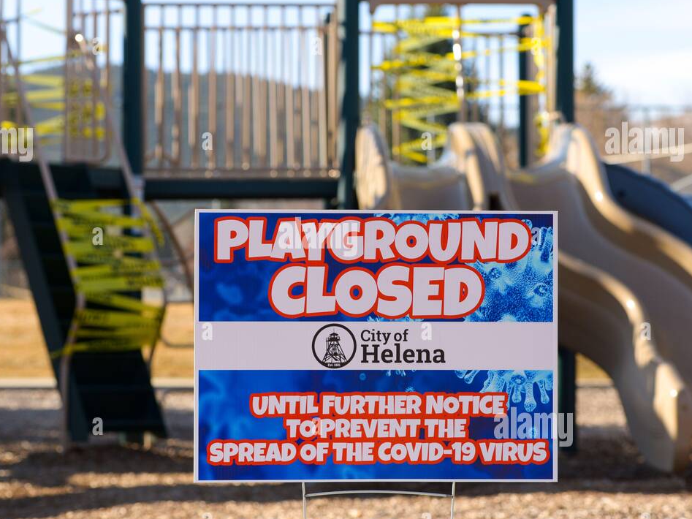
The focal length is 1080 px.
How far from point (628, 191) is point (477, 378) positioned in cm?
533

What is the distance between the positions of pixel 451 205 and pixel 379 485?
2720 mm

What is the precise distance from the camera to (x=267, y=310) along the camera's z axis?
171 inches

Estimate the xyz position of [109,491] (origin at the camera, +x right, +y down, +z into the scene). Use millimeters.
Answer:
(-1592, 1561, 7187)

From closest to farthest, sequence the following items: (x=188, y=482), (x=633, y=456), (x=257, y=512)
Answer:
(x=257, y=512) < (x=188, y=482) < (x=633, y=456)

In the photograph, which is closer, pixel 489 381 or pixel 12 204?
pixel 489 381

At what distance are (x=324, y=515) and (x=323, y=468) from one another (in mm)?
2022

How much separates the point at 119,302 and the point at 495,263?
507 centimetres

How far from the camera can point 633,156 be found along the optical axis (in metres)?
26.5

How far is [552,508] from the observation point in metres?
6.38

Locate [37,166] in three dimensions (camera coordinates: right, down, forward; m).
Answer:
(-2.81, -0.85, 9.74)

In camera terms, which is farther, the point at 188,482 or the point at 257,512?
the point at 188,482

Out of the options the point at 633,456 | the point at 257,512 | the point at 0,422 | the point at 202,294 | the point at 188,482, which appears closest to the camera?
the point at 202,294

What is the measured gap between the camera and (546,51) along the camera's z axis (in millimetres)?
10545

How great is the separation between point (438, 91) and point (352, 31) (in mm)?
2637

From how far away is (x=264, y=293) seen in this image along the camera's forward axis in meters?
4.35

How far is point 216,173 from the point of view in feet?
34.7

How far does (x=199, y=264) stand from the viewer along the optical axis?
4322 millimetres

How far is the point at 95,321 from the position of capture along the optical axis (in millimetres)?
8664

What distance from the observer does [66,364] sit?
872cm

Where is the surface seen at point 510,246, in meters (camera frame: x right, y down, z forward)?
(0.68, -0.05, 4.47)

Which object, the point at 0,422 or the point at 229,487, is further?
the point at 0,422

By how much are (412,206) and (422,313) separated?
409cm
